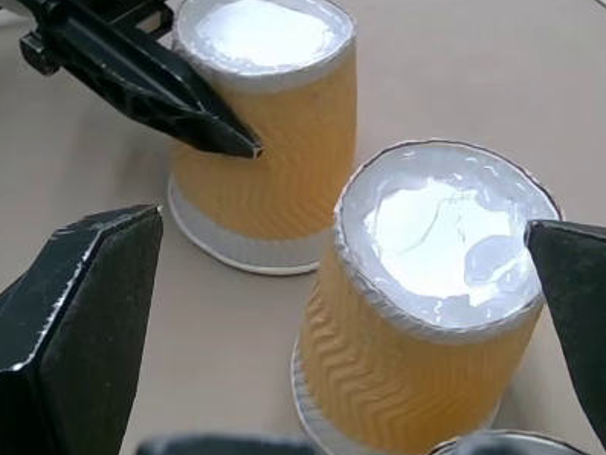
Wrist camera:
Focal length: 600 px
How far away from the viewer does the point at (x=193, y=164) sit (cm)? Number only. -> 20.3
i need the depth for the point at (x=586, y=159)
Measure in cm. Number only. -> 26.7
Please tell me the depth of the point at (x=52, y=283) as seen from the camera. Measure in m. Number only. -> 0.068
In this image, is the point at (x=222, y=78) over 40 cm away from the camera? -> no
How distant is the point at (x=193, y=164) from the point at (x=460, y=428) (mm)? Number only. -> 116
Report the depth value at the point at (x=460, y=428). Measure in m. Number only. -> 0.165
